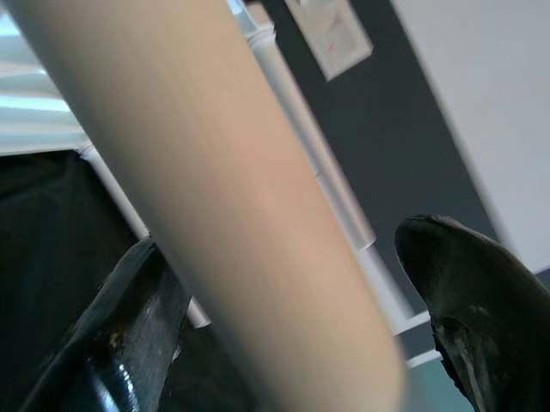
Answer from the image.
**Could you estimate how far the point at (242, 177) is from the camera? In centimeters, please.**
6.2 cm

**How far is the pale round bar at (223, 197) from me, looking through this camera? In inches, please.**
2.4 in

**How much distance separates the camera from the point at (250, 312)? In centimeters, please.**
6.5 cm

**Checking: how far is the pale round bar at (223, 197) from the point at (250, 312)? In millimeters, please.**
22 mm

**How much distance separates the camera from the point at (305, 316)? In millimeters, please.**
65 mm

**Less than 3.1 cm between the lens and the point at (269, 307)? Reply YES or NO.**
NO

